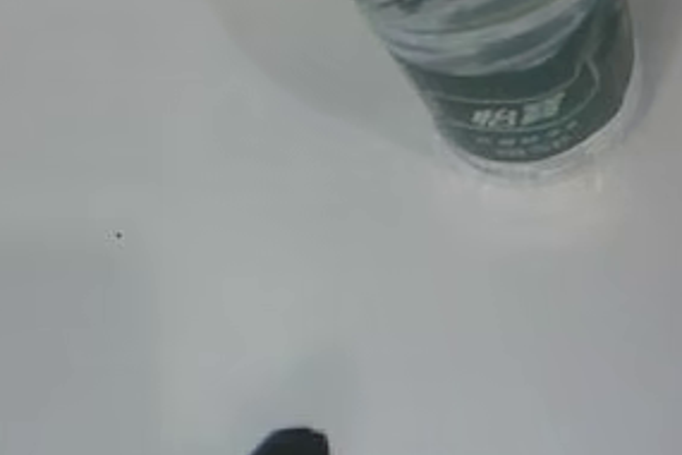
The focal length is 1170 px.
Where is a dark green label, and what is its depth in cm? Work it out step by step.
Pixel: (522, 116)
Endpoints: (443, 131), (632, 37)
Apparent span = √((632 − 443)² + (131 − 37)²) = 211 px
Real span ≈ 5.4 cm
Distance from the camera = focal length × real span ÷ apparent span = 1170 × 5.4 ÷ 211 = 29.9 cm
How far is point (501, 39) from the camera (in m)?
0.252
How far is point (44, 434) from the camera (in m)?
0.341
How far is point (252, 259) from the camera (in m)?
0.347
